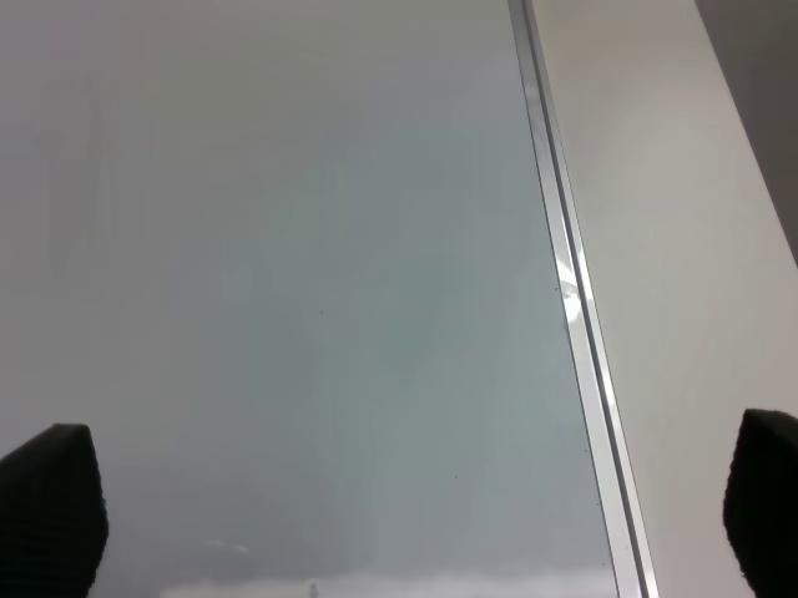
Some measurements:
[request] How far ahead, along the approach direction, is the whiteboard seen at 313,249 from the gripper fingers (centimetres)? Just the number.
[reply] 30.8
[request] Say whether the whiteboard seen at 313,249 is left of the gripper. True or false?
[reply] True
